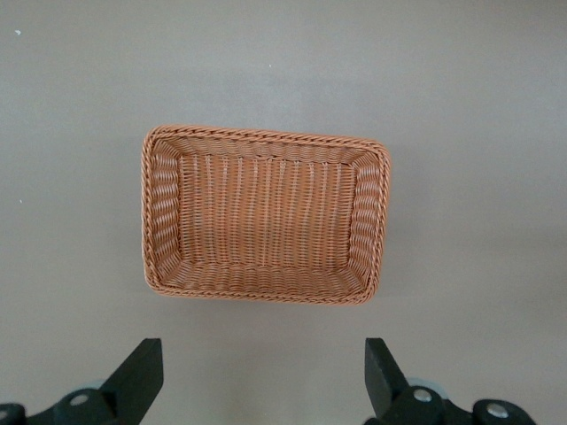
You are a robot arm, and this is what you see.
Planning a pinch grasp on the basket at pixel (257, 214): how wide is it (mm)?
Around 240mm.

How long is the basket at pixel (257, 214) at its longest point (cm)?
Around 33.8cm.

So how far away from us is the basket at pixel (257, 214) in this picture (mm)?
Around 541mm.

